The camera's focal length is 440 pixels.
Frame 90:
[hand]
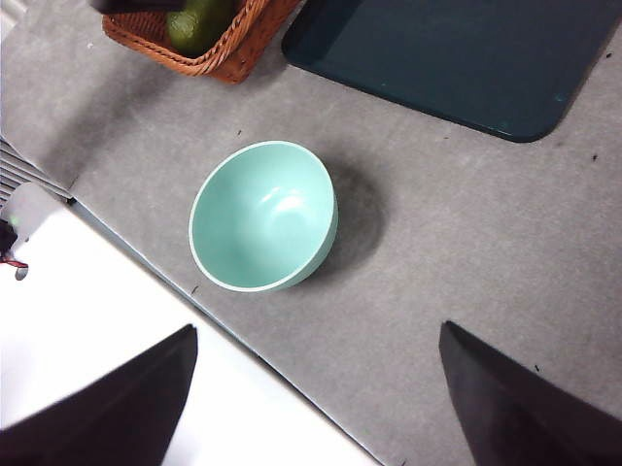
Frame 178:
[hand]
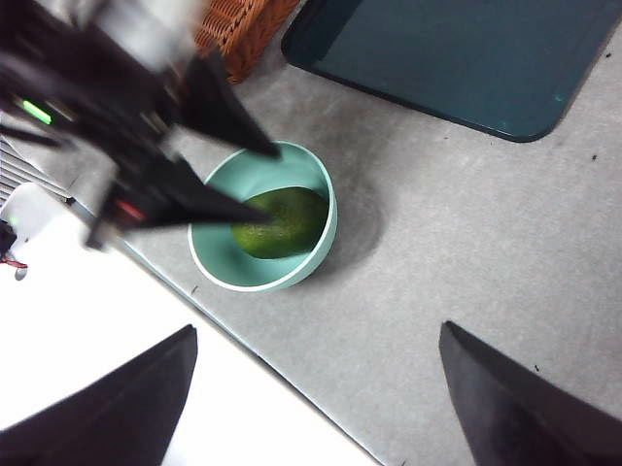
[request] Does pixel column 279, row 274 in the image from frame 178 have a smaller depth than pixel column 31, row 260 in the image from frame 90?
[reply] yes
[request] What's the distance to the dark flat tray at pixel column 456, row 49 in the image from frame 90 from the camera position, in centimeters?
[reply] 36.7cm
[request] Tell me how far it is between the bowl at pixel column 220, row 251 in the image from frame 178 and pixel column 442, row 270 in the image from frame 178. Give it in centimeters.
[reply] 17.2cm
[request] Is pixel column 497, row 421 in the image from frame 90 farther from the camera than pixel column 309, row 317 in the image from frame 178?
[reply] no
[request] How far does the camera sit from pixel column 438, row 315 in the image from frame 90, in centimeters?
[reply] 30.8cm
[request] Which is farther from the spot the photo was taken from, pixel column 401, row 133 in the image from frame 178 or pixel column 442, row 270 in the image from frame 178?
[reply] pixel column 401, row 133 in the image from frame 178
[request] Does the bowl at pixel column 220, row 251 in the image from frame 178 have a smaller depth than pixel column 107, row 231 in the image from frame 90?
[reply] yes
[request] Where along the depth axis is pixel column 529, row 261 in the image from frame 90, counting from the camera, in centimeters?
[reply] 29.8cm
